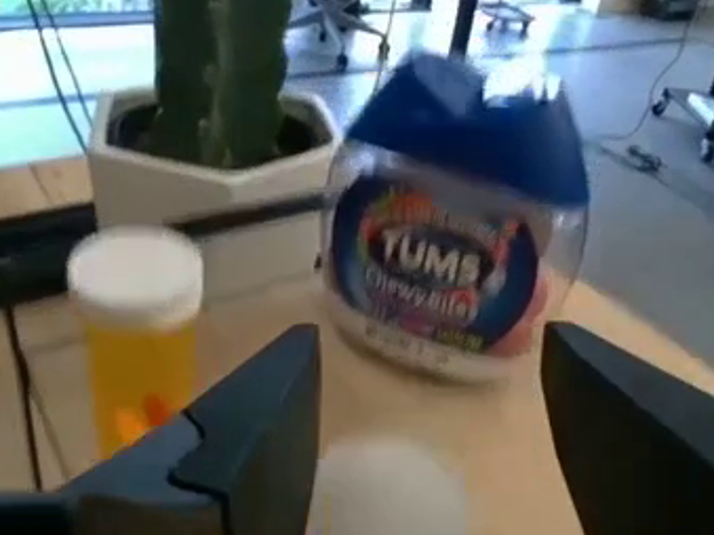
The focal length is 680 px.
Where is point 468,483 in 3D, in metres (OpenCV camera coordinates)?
(0.030, 0.058, 0.186)

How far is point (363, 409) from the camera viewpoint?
20.3cm

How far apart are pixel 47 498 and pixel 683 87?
4128 mm

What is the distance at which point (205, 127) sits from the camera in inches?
13.69

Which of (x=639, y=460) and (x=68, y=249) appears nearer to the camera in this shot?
(x=639, y=460)

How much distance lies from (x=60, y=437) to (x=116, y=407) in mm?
237

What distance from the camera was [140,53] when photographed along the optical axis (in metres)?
3.153

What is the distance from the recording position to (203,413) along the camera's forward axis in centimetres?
7.5

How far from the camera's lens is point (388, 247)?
19.5 cm

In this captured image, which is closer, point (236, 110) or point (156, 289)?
point (156, 289)

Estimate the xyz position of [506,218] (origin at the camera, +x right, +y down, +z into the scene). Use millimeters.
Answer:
(39, -13, 178)

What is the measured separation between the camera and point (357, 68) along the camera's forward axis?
334.2 cm

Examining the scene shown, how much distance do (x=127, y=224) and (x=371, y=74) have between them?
3.081m

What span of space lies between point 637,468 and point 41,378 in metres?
0.384

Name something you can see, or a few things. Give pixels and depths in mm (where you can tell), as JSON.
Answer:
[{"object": "blue bottle", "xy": [453, 258], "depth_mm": 188}, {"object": "orange bottle", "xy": [382, 496]}]

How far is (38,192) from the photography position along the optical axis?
0.545m

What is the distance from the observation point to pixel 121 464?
6.5cm

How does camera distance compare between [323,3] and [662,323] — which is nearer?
[662,323]
